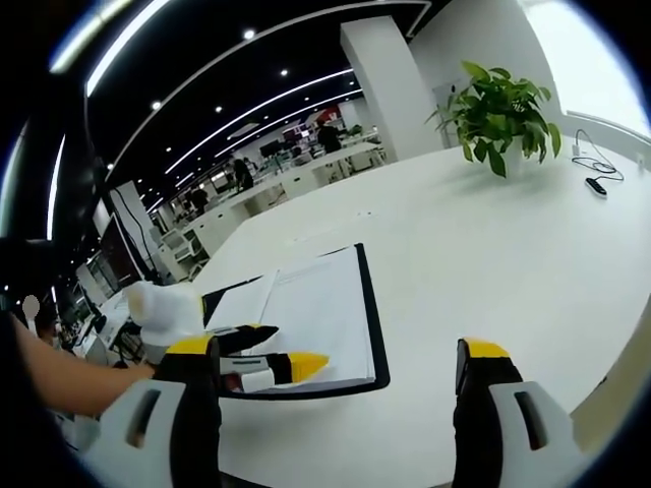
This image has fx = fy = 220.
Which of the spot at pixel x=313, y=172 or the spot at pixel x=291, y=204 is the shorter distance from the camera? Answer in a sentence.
The nearer to the camera, of the spot at pixel x=313, y=172 and the spot at pixel x=291, y=204, is the spot at pixel x=291, y=204.
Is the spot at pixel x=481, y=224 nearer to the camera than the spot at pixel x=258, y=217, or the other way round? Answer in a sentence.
Between the spot at pixel x=481, y=224 and the spot at pixel x=258, y=217, the nearer to the camera turns out to be the spot at pixel x=481, y=224.
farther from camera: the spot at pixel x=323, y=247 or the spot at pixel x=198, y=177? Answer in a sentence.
Depth comparison of the spot at pixel x=323, y=247 and the spot at pixel x=198, y=177: the farther is the spot at pixel x=198, y=177.
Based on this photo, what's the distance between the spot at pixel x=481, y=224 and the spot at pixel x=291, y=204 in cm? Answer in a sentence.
The estimated distance from the spot at pixel x=291, y=204 to the spot at pixel x=481, y=224 is 89.4 cm.
